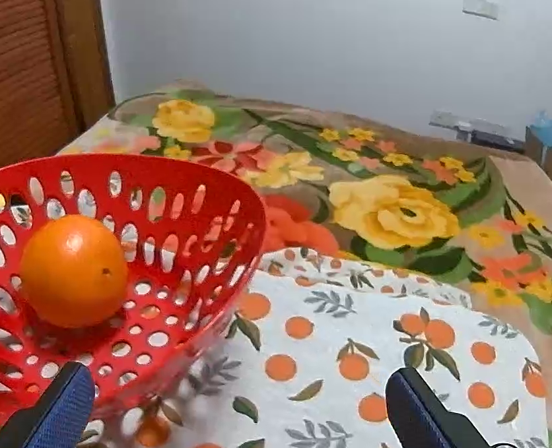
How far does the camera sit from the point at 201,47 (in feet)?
6.712

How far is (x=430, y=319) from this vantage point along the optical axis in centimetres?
28.4

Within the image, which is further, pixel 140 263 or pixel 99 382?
pixel 140 263

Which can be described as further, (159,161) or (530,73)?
(530,73)

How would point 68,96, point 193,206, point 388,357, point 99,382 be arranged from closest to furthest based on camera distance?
1. point 99,382
2. point 388,357
3. point 193,206
4. point 68,96

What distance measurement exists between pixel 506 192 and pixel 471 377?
91.9 cm

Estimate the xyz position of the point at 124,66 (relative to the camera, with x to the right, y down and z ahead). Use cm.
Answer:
(-89.2, -96.9, 220.9)

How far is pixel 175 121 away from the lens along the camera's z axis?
1206 millimetres

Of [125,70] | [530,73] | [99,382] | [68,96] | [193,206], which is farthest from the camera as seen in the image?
[125,70]

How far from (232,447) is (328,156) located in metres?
0.972

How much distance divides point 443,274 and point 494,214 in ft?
1.016

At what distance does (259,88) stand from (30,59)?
51.46 inches

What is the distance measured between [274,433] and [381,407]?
0.225 ft

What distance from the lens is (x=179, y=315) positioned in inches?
11.06

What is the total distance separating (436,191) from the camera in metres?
0.978

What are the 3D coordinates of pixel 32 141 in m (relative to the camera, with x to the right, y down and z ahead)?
(-0.741, -0.270, 1.072)

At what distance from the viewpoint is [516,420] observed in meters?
0.208

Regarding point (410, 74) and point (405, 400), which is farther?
point (410, 74)

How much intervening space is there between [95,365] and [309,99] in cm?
201.1

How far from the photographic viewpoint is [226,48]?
6.597 feet

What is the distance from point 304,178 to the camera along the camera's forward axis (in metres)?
1.012

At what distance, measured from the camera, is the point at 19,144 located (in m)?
1.022

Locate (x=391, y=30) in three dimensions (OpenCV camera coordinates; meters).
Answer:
(0.568, -0.933, 1.745)
